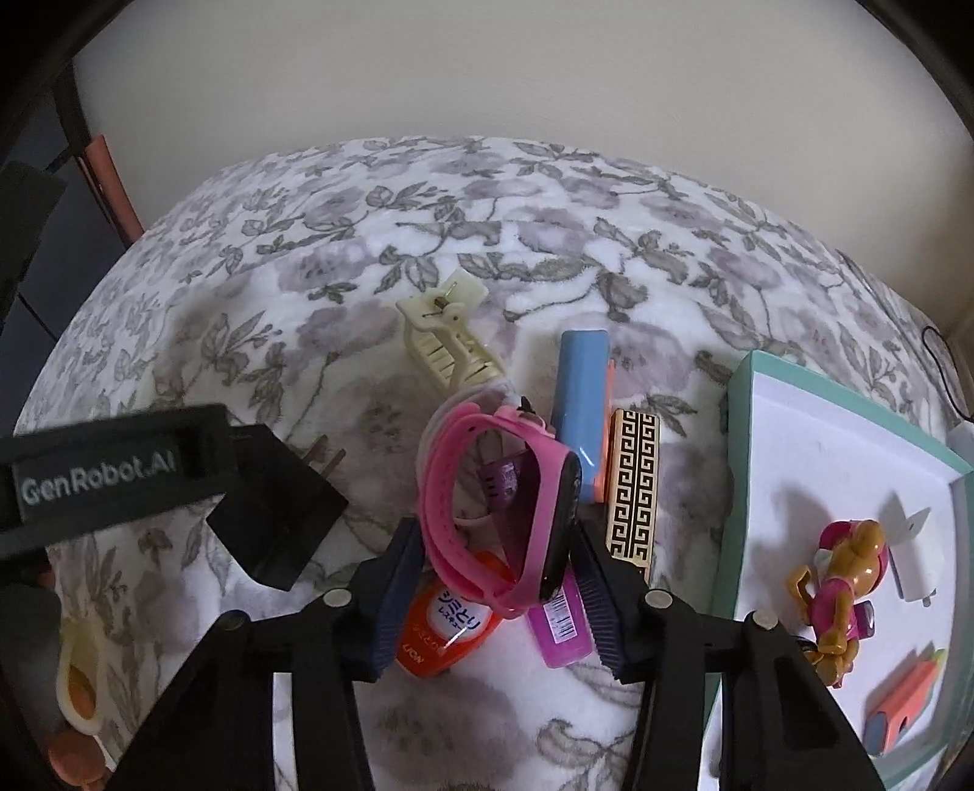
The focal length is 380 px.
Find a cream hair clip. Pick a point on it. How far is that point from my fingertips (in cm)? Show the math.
Where the fingertips would meet: pixel (497, 532), depth ~ 12.9 cm
Cream hair clip: pixel (447, 341), depth ~ 15.1 cm
Ahead = object depth - fingertip depth = 15.1 - 12.9 = 2.2 cm
Right of the fingertips ~ -2.0 cm
Down from the fingertips ~ -7.2 cm
Total distance = sqrt(ahead**2 + right**2 + down**2) = sqrt(2.2**2 + (-2.0)**2 + (-7.2)**2) = 7.8 cm
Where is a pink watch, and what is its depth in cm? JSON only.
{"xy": [500, 505], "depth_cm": 11.3}
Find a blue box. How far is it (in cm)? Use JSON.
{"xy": [581, 401], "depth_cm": 12.9}
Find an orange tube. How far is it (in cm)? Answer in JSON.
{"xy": [447, 627], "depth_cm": 11.2}
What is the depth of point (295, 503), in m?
0.12
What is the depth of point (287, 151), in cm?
41.6
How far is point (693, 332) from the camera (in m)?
0.19
